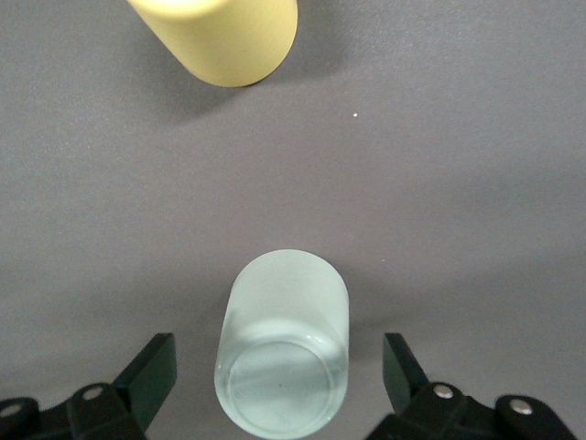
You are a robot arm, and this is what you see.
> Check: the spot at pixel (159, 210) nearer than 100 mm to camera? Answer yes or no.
No
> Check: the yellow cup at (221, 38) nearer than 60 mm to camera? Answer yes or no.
No
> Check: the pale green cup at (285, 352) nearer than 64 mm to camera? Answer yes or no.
No
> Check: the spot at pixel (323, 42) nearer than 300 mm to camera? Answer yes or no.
Yes
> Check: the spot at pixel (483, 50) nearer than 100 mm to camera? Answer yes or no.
No
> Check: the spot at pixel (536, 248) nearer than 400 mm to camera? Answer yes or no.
Yes
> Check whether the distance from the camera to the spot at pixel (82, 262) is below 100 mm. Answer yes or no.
No
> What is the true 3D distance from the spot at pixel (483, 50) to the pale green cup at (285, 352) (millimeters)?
About 197 mm
